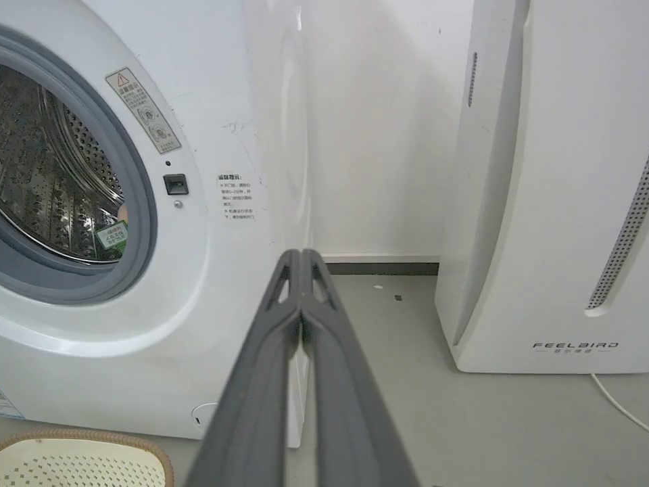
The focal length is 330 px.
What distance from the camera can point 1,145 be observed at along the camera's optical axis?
1.812ft

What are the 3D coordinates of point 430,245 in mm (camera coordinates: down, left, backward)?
(7, -282, -917)

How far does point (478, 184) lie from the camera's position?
0.54m

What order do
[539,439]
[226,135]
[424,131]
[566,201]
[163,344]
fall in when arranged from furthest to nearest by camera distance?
[424,131] > [539,439] > [566,201] > [163,344] > [226,135]

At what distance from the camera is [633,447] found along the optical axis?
0.55 meters

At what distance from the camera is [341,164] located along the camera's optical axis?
818 mm

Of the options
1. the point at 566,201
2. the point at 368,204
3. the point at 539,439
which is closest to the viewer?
the point at 566,201

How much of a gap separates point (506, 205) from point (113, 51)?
0.51 meters

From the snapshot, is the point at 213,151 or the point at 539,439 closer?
the point at 213,151

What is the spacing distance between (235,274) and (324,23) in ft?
1.91

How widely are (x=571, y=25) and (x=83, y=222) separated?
857 mm

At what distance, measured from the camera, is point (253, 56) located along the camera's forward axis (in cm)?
26.0

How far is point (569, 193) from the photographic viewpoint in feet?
1.52

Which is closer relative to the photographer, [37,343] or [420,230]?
[37,343]

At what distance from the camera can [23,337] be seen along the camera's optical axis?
44.8cm

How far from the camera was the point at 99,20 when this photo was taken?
0.818ft

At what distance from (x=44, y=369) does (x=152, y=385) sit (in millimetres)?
182

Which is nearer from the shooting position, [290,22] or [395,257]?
[290,22]

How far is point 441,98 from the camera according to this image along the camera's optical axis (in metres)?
0.74

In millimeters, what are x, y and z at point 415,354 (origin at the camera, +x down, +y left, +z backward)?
(242, -196, -741)

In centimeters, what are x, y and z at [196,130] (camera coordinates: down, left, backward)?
(-10.0, 11.3, -28.3)

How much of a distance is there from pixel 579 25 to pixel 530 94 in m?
0.08

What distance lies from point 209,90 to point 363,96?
0.54 meters
